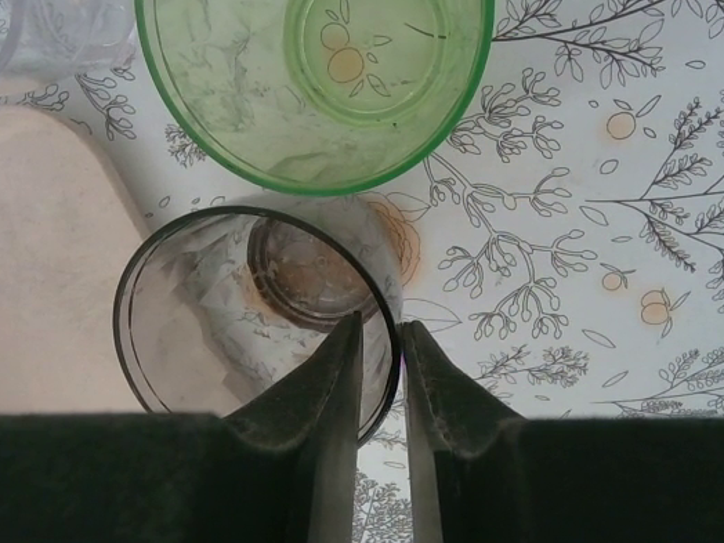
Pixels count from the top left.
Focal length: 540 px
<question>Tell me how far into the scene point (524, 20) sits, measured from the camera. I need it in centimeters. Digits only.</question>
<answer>16.9</answer>
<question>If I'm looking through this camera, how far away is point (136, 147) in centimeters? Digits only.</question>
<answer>20.5</answer>
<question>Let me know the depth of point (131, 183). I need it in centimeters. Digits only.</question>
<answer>20.9</answer>
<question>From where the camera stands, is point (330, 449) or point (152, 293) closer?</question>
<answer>point (330, 449)</answer>
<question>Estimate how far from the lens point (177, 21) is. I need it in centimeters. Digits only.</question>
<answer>11.9</answer>
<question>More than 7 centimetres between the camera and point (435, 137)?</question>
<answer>Yes.</answer>
